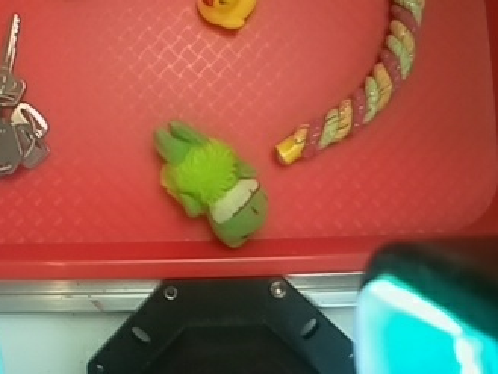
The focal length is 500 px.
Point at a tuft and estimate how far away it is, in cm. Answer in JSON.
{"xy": [211, 176], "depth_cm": 25.3}
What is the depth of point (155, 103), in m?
0.289
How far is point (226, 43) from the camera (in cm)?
29.2
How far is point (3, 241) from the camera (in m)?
0.281
